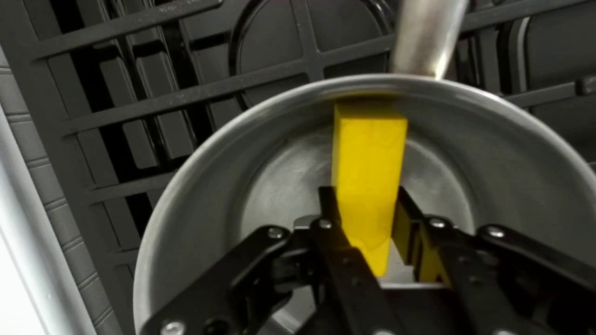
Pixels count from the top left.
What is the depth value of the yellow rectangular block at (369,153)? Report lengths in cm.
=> 15.5 centimetres
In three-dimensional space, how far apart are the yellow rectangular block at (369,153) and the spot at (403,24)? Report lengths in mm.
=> 60 millimetres
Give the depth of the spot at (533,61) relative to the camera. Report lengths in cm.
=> 20.5 centimetres
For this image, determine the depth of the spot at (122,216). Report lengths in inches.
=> 10.0 inches
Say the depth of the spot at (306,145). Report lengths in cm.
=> 21.1 centimetres
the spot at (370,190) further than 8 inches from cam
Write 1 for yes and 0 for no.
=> 0
